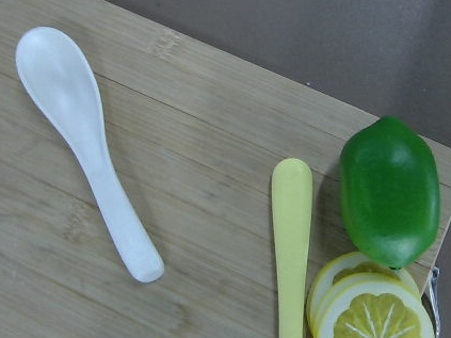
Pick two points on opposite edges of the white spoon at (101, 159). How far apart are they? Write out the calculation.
Actual size ≈ 14.8 cm
Edges: (32, 30), (162, 272)
Size in the image = √((162 - 32)² + (272 - 30)²) = 275 px
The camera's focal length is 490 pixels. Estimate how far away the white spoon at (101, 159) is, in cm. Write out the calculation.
Distance from the camera = focal length × actual size / size in the image = 490 × 14.8 / 275 = 26.4 cm
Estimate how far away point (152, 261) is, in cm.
26.0
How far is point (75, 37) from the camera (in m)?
0.29
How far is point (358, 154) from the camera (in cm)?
23.4
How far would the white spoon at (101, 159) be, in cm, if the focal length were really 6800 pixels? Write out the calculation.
Distance from the camera = focal length × actual size / size in the image = 6800 × 14.8 / 275 = 366.0 cm
